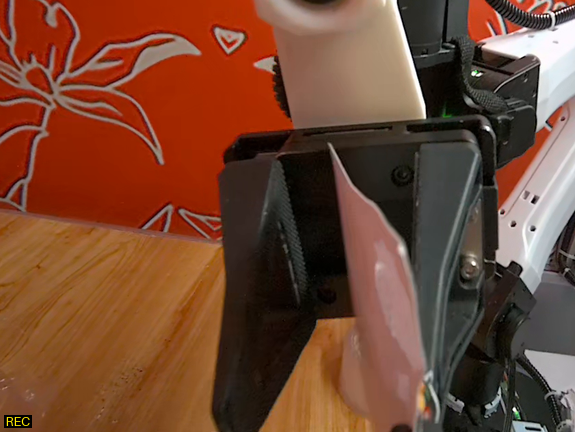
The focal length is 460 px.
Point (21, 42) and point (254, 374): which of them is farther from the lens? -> That would be point (21, 42).
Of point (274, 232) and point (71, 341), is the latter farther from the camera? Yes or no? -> yes
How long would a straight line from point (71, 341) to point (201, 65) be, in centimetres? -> They're about 37.1 cm apart.
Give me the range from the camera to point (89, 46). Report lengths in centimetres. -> It's about 70.7 cm away.
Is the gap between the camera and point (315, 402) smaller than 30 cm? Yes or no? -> no
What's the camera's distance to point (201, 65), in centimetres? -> It's roughly 69.6 cm from the lens.
